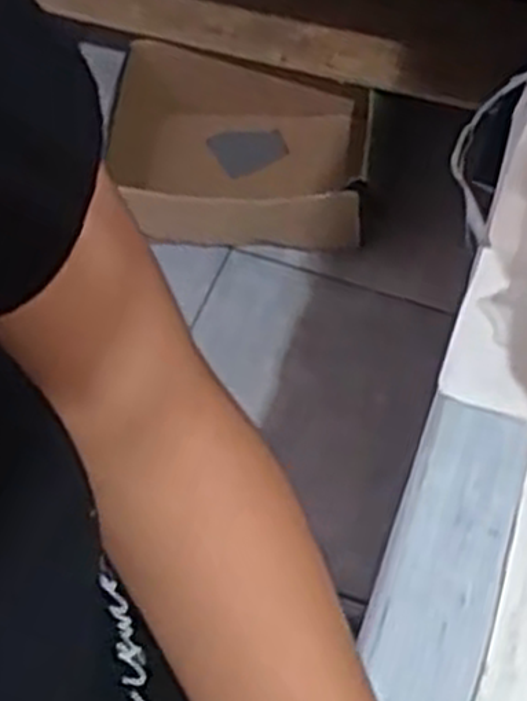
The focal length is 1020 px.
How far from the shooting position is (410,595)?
21.33 inches

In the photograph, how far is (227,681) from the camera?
15.19 inches

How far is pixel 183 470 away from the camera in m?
0.375

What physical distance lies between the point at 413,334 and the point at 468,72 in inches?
15.02

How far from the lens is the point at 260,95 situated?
1607mm

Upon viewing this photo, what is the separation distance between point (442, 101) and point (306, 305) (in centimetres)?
36.2

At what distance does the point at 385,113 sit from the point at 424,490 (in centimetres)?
99.9

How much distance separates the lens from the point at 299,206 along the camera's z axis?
1416 millimetres

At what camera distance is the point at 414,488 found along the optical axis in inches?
22.17

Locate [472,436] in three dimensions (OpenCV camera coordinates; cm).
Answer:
(11.6, 4.7, 57.0)

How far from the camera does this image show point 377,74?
4.611ft

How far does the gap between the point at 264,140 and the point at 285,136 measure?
3.4 centimetres

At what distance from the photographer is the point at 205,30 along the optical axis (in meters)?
1.449

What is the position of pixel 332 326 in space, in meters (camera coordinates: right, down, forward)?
(0.101, -0.036, 1.500)

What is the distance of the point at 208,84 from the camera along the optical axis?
5.306ft

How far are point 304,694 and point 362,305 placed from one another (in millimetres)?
1130

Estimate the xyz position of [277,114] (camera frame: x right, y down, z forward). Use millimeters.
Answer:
(19, -377, 1608)
